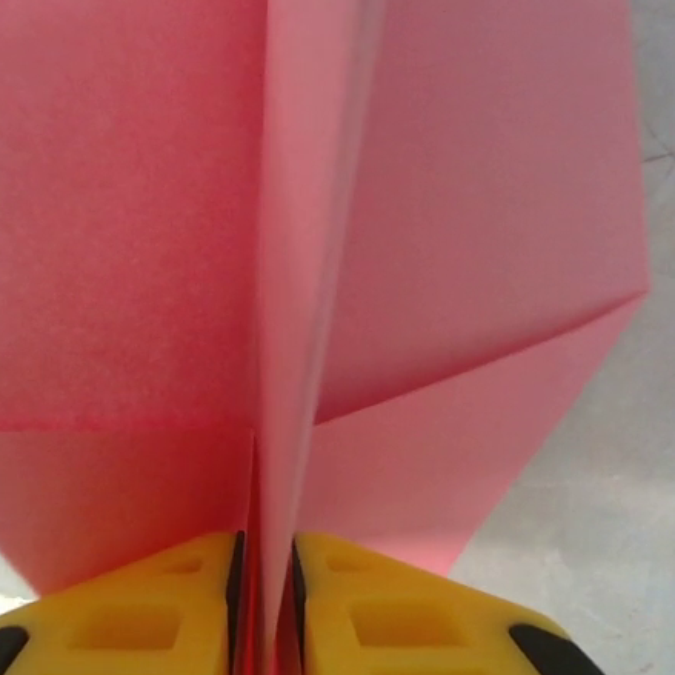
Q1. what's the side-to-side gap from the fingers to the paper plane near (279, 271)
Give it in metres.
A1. 0.002 to the right

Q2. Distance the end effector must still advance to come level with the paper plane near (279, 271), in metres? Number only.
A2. 0.016

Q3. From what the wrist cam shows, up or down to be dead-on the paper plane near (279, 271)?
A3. up

